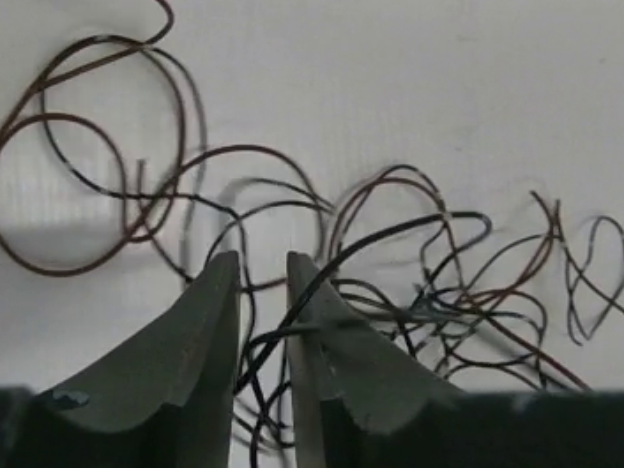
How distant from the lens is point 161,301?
8.24 inches

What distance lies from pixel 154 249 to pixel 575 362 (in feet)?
0.662

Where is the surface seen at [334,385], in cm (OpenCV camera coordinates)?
(0.2, 1.7, 8.0)

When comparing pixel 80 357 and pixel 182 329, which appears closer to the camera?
pixel 182 329

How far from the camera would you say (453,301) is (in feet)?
0.897

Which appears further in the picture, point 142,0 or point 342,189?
point 342,189

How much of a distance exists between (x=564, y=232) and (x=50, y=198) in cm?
21.7

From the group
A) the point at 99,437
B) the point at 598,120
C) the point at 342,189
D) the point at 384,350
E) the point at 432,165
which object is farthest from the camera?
the point at 598,120

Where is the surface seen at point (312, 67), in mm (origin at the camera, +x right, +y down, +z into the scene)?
(0, -56, 233)

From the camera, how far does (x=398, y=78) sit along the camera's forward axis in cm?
25.3

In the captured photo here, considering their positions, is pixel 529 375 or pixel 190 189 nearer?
pixel 190 189

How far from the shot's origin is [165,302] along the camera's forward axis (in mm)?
210

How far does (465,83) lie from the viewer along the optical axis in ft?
0.891

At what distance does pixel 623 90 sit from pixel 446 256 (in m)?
0.131

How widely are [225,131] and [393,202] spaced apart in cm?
7.1

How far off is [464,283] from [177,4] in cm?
15.1

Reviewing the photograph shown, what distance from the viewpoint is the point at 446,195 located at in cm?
26.9

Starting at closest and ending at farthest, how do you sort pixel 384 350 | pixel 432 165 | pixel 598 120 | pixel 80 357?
1. pixel 384 350
2. pixel 80 357
3. pixel 432 165
4. pixel 598 120

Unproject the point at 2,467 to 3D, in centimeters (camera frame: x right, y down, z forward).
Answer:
(-1.4, 1.1, 3.2)

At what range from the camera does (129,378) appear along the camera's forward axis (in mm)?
81

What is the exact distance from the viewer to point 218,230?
0.218 m

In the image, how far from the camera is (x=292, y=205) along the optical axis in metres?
0.232
